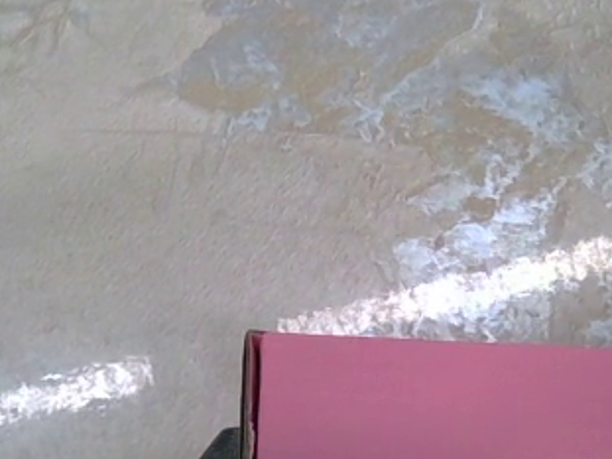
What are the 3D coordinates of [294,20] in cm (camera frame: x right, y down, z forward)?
(-0.3, -5.5, 21.3)

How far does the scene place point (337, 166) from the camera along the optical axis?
0.662ft

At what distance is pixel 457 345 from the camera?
0.11 metres

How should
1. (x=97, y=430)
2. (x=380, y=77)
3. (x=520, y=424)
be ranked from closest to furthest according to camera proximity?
(x=520, y=424) → (x=97, y=430) → (x=380, y=77)

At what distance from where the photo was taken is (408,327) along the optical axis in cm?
19.0

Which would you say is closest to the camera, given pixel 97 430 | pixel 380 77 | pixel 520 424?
pixel 520 424

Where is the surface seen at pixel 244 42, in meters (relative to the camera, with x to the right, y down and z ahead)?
(-0.016, -0.049, 0.212)

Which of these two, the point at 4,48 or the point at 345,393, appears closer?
the point at 345,393

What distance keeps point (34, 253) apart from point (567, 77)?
0.479ft

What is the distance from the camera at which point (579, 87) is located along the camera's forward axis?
0.21 metres

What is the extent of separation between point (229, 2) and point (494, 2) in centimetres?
7.1

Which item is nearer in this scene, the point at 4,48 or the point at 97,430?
the point at 97,430

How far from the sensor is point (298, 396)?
10.9cm

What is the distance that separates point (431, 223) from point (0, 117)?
11.7 cm

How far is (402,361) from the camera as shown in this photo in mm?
111

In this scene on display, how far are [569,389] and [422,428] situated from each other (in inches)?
0.88

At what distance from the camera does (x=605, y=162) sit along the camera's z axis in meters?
0.20

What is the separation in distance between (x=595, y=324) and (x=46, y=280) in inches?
5.47

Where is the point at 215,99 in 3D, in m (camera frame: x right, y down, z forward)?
(-0.024, -0.034, 0.208)

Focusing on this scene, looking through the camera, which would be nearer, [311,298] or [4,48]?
[311,298]

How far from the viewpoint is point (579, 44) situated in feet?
0.69

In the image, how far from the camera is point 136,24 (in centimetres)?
21.4

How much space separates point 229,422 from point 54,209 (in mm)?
71
